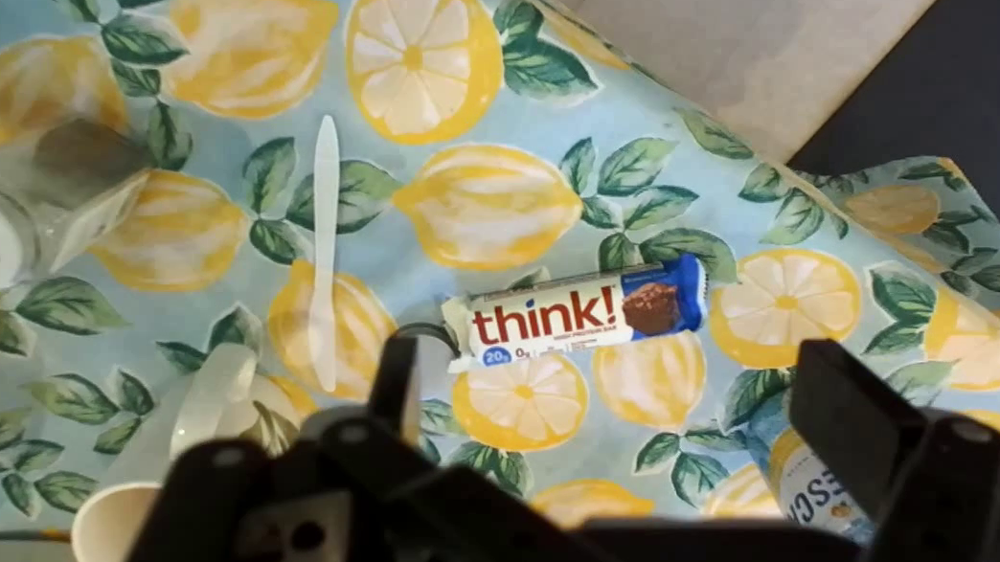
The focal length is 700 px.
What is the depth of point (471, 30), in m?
0.316
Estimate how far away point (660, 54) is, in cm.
108.1
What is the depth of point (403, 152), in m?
0.345
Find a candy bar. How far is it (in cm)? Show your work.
Position in the image: (605, 308)
Edges: (455, 335), (705, 289)
Apparent span = sqrt((705 - 455)^2 + (335 - 289)^2) = 254 px
True span: about 13.1 cm
Depth = focal length * true span / apparent span = 700 * 13.1 / 254 = 36.1 cm
